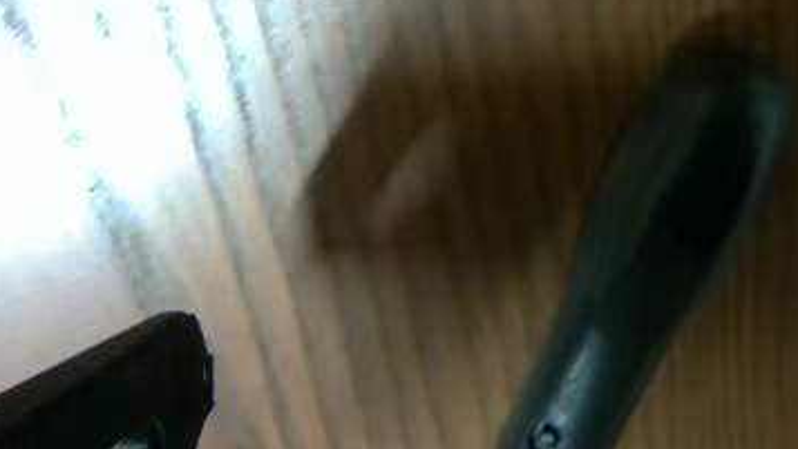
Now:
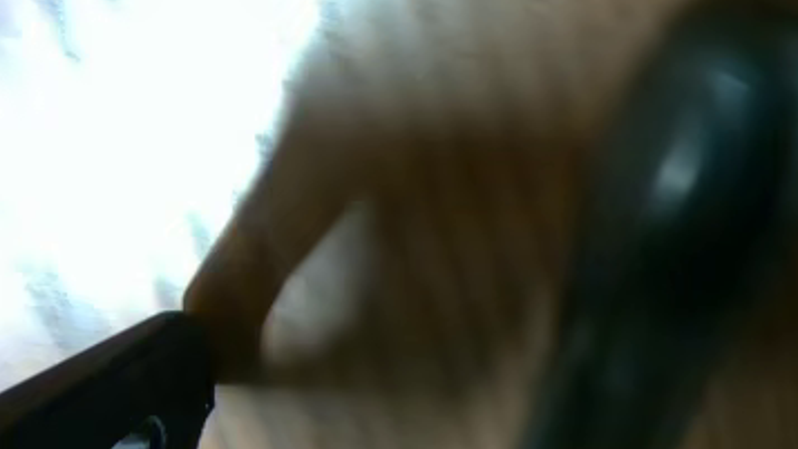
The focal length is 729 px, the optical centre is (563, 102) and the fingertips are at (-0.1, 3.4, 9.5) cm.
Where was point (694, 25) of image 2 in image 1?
[685, 68]
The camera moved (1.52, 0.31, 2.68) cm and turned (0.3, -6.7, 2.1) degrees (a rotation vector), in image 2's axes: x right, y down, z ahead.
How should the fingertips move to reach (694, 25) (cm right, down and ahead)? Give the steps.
Same point in image 1: (685, 68)
Lens distortion: small
Corrected for the turn = (685, 68) rotated by (-0.3, 6.7, -2.1) degrees = (773, 65)
Shift in x = 773 − 694 = 79 px
Pixels from centre = 773 − 563 = 210 px
Depth = (focal length × move right − pixels from centre × move ahead) ÷ shift = (729 × 1.52 − 210 × 2.68) ÷ 79 = (1108.08 − 562.8) ÷ 79 = 545.28 ÷ 79 = 6.9 cm
Right of the camera = (x − centre x) × depth ÷ focal length = (694 − 563) × 6.9 ÷ 729 = 1.2 cm
Down from the camera = (y − centre y) × depth ÷ focal length = (25 − 102) × 6.9 ÷ 729 = -0.7 cm
From the fingertips = (right, down, depth) − fingertips = (1.2, -0.7, 6.9) − (-0.1, 3.4, 9.5) = (1.3, -4.1, -2.6) cm
Would closing now pinch that exact spot? no
